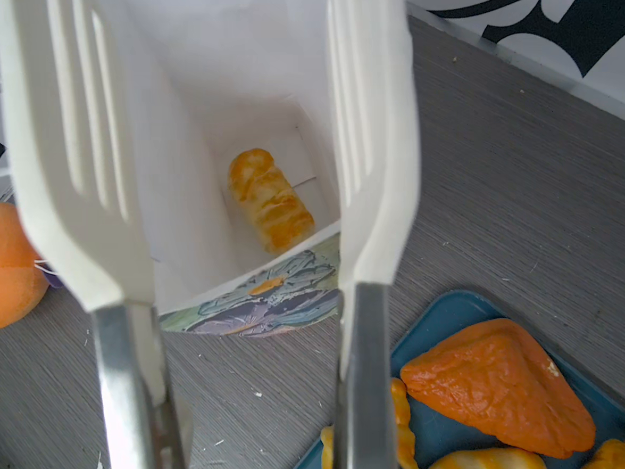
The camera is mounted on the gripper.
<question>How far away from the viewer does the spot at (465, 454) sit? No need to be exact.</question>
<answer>0.32 m</answer>
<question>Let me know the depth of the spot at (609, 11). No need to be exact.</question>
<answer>0.40 m</answer>
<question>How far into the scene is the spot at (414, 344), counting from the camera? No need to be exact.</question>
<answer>0.36 m</answer>
